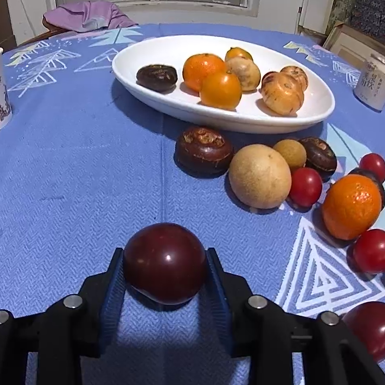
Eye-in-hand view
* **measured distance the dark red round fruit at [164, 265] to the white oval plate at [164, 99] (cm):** 12.7
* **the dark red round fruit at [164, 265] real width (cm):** 3.8
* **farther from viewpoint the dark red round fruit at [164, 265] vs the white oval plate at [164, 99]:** white oval plate
